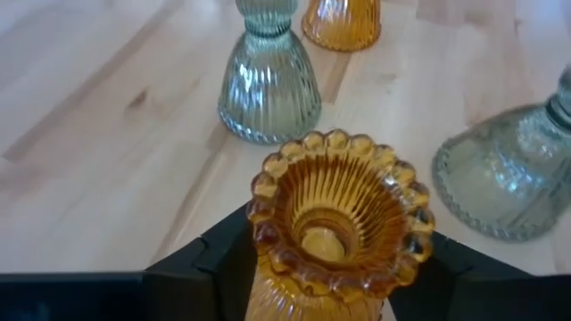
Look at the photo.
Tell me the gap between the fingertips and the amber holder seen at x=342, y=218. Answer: 19 mm
